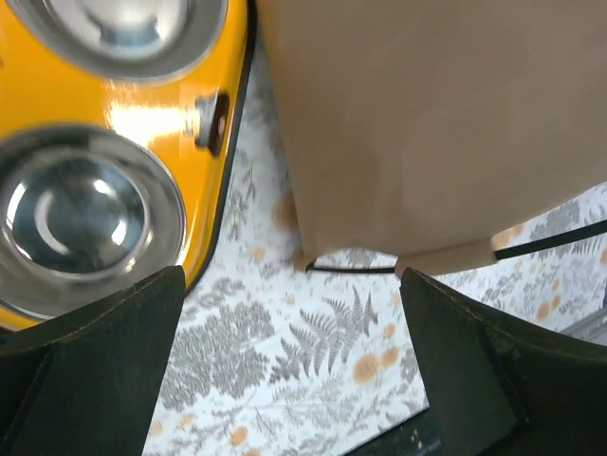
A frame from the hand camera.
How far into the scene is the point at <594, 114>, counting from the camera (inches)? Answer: around 7.2 in
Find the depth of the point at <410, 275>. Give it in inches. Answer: around 5.6 in
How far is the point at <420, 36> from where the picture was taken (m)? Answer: around 0.221 m
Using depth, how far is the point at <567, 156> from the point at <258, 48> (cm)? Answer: around 25.3 cm
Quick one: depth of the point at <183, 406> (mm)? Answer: around 365 mm
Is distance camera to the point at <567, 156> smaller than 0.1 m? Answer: no
